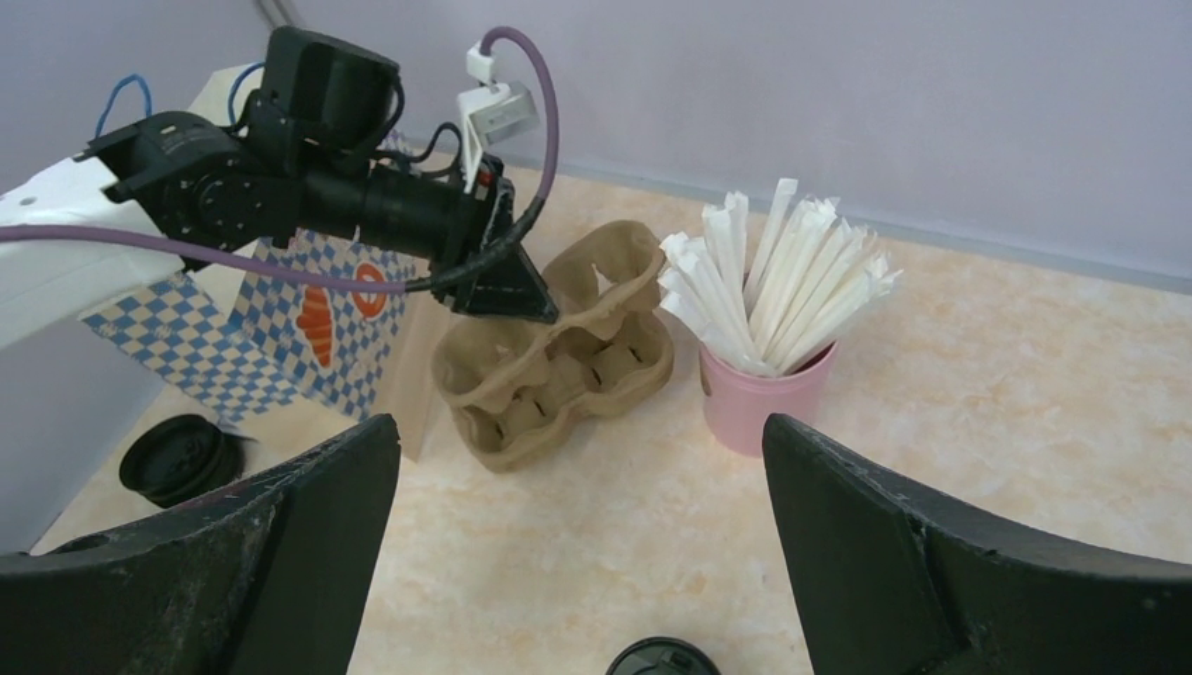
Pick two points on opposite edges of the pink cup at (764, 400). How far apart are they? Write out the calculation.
Actual size ≈ 9.5 cm
Edges: (705, 402), (820, 399)
Size in the image = √((820 - 705)² + (402 - 399)²) = 115 px
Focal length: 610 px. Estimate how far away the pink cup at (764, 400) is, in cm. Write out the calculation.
Distance from the camera = focal length · actual size / size in the image = 610 · 9.5 / 115 = 50.4 cm
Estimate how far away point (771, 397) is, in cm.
46.2
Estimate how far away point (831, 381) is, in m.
0.601
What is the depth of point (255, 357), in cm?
49.3
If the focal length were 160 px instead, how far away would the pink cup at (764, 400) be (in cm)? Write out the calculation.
Distance from the camera = focal length · actual size / size in the image = 160 · 9.5 / 115 = 13.2 cm
